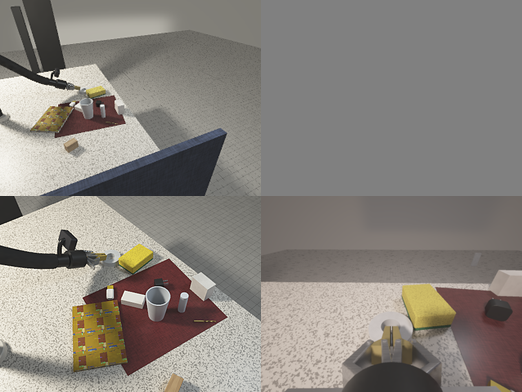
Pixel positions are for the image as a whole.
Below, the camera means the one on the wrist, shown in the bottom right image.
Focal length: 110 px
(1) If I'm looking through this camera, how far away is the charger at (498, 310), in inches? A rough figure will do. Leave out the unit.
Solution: 8
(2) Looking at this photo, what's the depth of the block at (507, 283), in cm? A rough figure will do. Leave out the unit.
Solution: 27
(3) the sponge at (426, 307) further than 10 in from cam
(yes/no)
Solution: no
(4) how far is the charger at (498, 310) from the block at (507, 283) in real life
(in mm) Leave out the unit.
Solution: 120
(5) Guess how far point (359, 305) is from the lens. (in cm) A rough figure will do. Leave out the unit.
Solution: 26
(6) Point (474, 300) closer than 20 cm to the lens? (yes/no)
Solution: no
